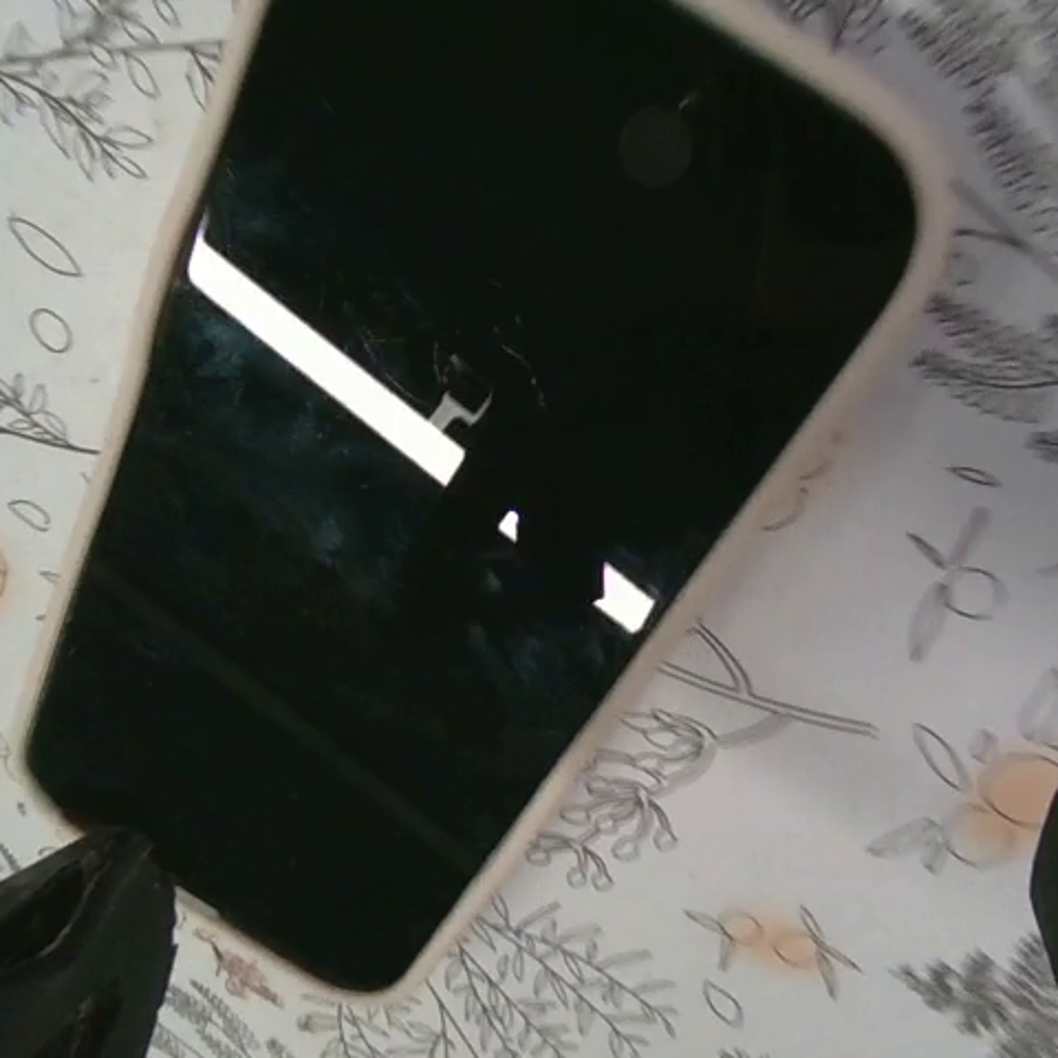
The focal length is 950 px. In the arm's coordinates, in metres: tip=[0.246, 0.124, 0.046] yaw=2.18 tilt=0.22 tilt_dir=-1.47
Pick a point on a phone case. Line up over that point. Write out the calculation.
Phone case: pixel (880, 109)
Going straight down, the gripper lands at: (675, 696)
Error right in the image ≈ 0.021 m
Error up in the image ≈ 0.072 m
Image right, in the arm's axes = (cos(yaw), sin(yaw)) = (cos(2.18), sin(2.18)) = (-0.572, 0.820)
Image up, in the arm's axes = (-sin(yaw), cos(yaw)) = (-0.820, -0.572)
Move = error right · image right + error up · image up = 0.021 · (-0.572, 0.820) + 0.072 · (-0.820, -0.572) = (-0.071, -0.024) m
New position = tip + move = (0.246, 0.124) + (-0.071, -0.024) = (0.175, 0.100) m
Distance to move = √((-0.071)² + (-0.024)²) = 0.075 m
Already lined up (within 0.02 m)? 0.075 ≥ 0.02, so no
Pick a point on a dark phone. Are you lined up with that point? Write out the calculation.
Dark phone: pixel (547, 258)
Going straight down, the gripper lands at: (675, 696)
Error right in the image ≈ -0.013 m
Error up in the image ≈ 0.058 m
Image right, in the arm's axes = (cos(yaw), sin(yaw)) = (cos(2.18), sin(2.18)) = (-0.572, 0.820)
Image up, in the arm's axes = (-sin(yaw), cos(yaw)) = (-0.820, -0.572)
Move = error right · image right + error up · image up = -0.013 · (-0.572, 0.820) + 0.058 · (-0.820, -0.572) = (-0.040, -0.044) m
New position = tip + move = (0.246, 0.124) + (-0.040, -0.044) = (0.206, 0.080) m
Distance to move = √((-0.040)² + (-0.044)²) = 0.059 m
Lined up (within 0.02 m)? 0.059 ≥ 0.02, so no
